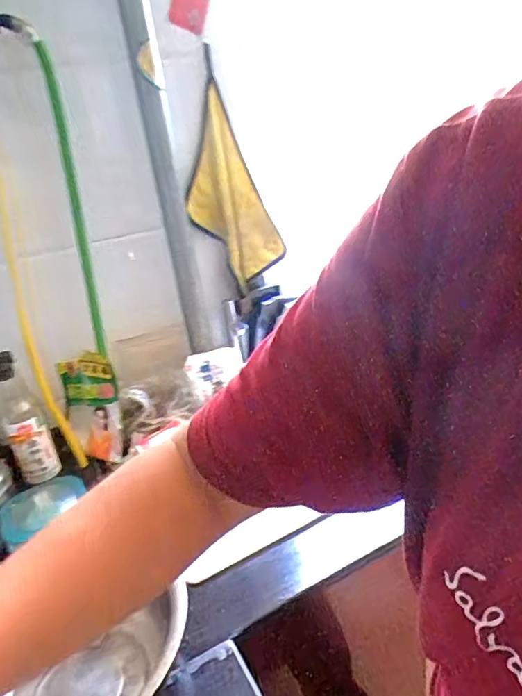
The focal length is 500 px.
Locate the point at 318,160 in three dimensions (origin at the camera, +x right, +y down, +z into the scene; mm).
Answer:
(120, -390, 1037)

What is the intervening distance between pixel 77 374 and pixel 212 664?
0.603 m

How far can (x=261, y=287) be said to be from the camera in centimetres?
110.3

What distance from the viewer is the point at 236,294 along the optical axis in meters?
1.081

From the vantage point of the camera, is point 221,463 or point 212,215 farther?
point 212,215

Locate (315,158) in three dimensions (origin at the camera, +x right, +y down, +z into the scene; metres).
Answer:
(0.112, -0.392, 1.030)

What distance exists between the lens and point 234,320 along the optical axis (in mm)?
1108

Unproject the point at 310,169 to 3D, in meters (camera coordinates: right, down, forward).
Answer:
(0.103, -0.371, 1.038)

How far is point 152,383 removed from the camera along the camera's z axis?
1040 mm

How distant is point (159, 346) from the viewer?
1.066 metres

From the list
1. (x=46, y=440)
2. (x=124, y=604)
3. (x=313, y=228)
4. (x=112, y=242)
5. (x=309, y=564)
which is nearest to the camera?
(x=124, y=604)

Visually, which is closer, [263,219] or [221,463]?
[221,463]

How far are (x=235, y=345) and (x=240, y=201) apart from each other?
11.48 inches

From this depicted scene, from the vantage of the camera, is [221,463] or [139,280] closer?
[221,463]

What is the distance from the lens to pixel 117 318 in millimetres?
961

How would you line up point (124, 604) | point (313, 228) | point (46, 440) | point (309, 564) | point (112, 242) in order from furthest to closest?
point (313, 228), point (112, 242), point (46, 440), point (309, 564), point (124, 604)

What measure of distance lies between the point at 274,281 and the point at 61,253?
44.1 cm

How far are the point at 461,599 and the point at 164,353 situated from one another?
3.015 ft

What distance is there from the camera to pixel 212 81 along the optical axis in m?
0.903

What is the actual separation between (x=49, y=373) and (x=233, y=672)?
2.252 ft

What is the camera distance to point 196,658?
1.952ft

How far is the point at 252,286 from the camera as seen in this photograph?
3.563 feet

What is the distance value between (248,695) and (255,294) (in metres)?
0.750
